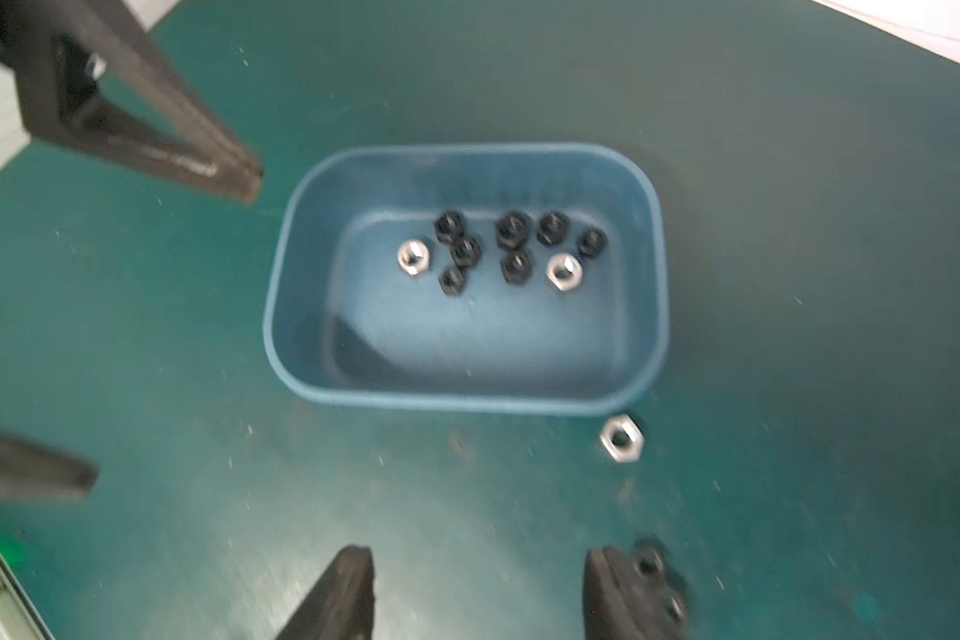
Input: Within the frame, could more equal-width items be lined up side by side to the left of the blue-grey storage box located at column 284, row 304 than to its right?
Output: No.
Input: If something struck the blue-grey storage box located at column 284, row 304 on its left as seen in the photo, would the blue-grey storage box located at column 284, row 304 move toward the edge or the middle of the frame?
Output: The middle.
